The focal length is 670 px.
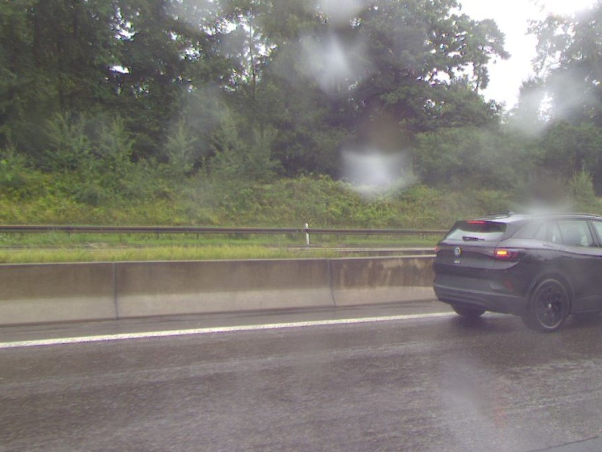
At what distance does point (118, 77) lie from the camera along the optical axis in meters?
51.0

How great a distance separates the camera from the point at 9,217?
32.8 m

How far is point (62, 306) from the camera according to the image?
9.36 meters

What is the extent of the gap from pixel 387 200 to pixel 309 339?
110 feet

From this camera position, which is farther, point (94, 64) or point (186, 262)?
point (94, 64)

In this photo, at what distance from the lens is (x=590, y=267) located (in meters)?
5.94

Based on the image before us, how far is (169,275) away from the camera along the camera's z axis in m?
10.1

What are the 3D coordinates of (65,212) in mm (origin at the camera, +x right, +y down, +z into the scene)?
(-11532, -656, 34002)

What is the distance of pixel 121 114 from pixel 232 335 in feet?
125

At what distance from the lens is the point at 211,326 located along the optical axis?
29.2ft

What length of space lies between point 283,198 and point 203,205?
544cm

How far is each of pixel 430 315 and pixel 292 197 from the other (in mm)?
31599

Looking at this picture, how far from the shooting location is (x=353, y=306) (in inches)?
443

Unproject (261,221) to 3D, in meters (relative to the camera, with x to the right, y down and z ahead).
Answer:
(-2.18, -0.26, 38.51)

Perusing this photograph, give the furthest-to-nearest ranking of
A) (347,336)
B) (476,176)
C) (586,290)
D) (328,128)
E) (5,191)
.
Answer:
(476,176)
(328,128)
(5,191)
(347,336)
(586,290)

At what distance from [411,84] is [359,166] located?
32.8ft

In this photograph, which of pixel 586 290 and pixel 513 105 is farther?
pixel 513 105

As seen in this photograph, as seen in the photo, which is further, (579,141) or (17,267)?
(579,141)

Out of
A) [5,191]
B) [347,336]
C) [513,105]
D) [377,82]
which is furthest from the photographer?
[513,105]

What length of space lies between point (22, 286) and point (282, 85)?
4351 centimetres

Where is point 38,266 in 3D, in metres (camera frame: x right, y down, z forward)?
(-3.50, 0.52, 9.28)

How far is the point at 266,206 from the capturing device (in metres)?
39.6

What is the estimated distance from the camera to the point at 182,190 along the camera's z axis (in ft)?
124
